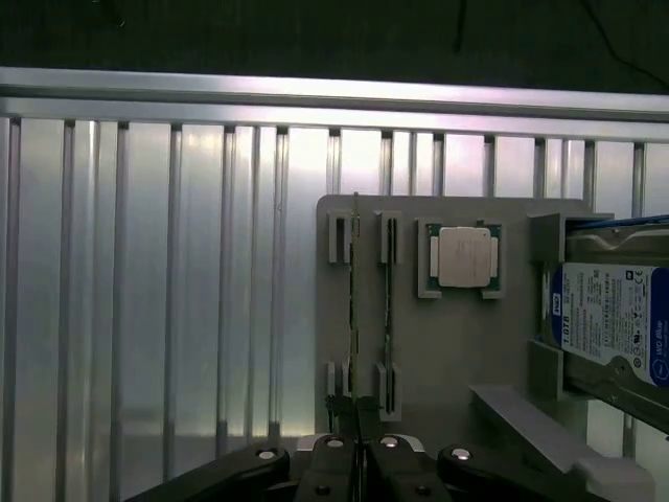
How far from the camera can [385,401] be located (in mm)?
289

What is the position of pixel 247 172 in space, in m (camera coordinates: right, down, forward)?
(-0.065, -0.063, 0.311)

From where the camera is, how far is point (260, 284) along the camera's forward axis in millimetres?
311

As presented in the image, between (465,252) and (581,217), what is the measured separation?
0.255 feet

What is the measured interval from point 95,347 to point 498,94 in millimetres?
363

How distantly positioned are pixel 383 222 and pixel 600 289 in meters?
0.138

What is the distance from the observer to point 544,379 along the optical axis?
289 mm

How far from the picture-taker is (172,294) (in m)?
0.308

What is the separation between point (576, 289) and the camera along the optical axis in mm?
263

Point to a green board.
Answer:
(354,303)

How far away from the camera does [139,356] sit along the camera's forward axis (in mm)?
308

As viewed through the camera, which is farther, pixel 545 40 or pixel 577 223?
pixel 545 40

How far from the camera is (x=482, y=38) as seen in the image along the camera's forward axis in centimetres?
118.5

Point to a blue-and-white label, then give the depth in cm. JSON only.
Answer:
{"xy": [612, 324], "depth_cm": 23.1}

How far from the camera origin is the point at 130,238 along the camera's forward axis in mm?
307

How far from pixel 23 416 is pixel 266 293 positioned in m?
0.204

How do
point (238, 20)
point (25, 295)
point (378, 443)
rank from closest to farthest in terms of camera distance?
point (378, 443)
point (25, 295)
point (238, 20)

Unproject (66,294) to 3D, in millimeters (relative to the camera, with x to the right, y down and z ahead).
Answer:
(-201, 29, 306)

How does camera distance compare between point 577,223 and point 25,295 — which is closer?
point 577,223
